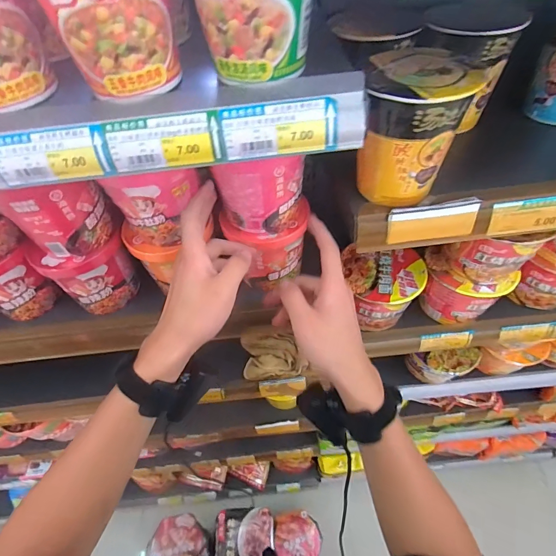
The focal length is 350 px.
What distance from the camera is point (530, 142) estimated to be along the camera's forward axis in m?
0.501

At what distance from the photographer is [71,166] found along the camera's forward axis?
27.7 centimetres

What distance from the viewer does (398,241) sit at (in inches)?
15.14

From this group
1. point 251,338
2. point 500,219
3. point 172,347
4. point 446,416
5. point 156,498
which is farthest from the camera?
point 156,498

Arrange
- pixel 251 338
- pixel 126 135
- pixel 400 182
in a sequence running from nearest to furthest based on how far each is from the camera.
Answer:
1. pixel 126 135
2. pixel 400 182
3. pixel 251 338

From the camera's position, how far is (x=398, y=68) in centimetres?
31.6

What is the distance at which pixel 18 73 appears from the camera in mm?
280

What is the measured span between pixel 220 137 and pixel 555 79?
42.0cm

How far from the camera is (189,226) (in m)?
0.327

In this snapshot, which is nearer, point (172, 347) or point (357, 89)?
point (357, 89)

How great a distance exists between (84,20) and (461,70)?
0.965 ft

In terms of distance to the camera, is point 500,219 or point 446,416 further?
point 446,416

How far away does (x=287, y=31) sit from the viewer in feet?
0.865

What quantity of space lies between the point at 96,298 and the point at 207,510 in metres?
1.153

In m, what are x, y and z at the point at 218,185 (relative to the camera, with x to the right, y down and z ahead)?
(-0.064, -0.099, 0.374)

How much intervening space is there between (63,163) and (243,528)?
3.653ft

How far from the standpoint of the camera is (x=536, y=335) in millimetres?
601

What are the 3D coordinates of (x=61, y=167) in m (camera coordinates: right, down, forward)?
(-0.173, -0.088, 0.276)

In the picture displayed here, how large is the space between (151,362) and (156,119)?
202 mm

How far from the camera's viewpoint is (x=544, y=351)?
69.4 centimetres

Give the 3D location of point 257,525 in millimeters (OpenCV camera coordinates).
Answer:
(-62, 729, 1022)

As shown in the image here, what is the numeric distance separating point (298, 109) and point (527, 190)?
0.267 m

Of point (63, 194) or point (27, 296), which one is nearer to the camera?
point (63, 194)
